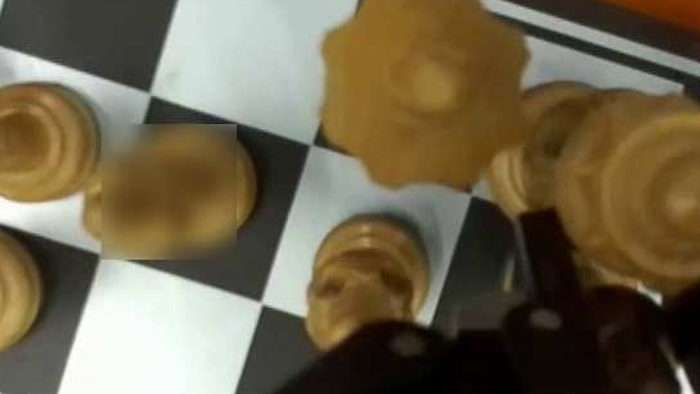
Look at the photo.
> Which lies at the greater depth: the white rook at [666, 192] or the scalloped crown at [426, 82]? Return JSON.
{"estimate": "white rook"}
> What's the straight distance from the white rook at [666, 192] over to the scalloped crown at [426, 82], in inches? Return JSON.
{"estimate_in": 1.8}
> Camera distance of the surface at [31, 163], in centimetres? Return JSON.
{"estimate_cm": 21.6}
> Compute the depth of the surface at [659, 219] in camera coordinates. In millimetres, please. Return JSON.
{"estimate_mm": 123}
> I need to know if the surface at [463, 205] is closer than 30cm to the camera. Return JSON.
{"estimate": true}
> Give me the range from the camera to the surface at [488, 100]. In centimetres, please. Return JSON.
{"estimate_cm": 10.8}
